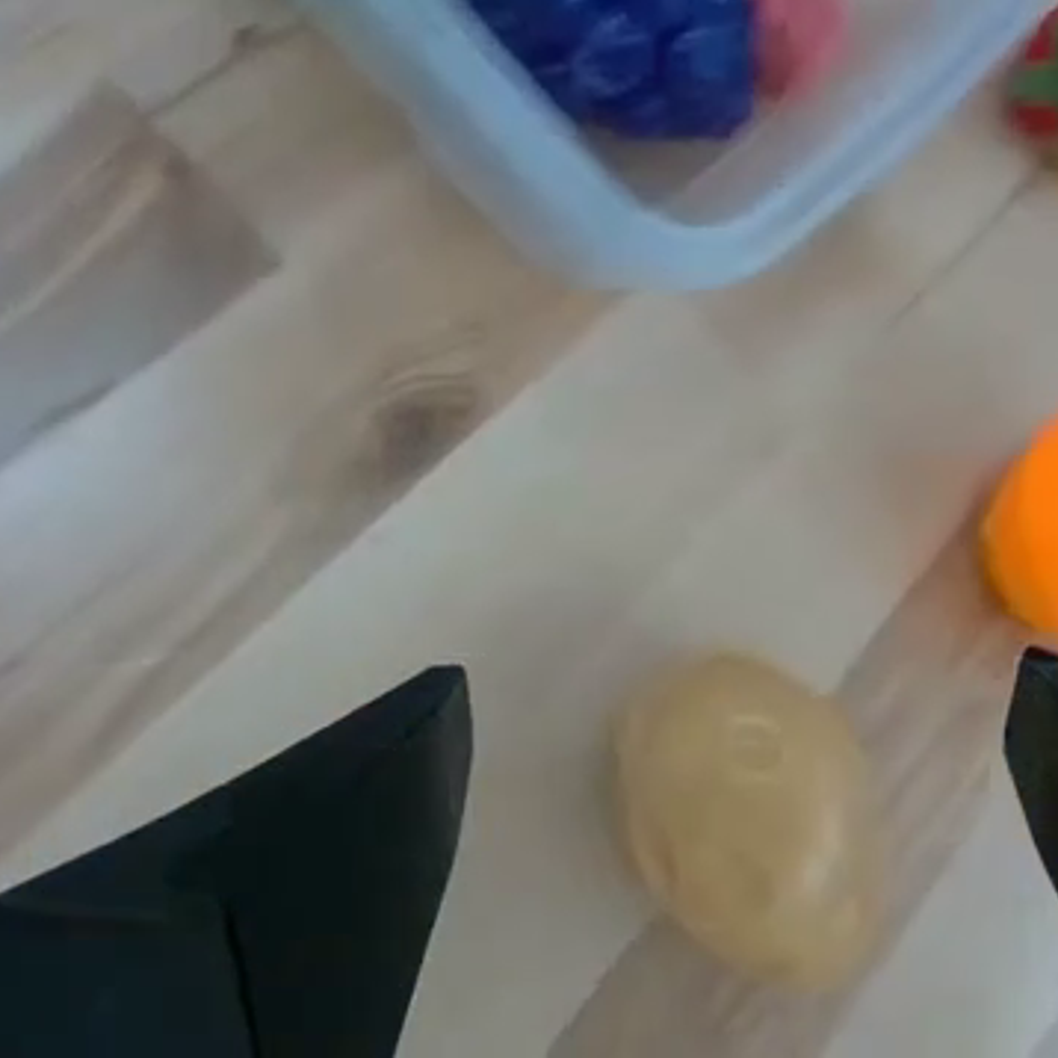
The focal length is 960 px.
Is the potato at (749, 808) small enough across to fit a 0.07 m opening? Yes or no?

yes

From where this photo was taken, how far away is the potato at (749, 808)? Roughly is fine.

0.15 m

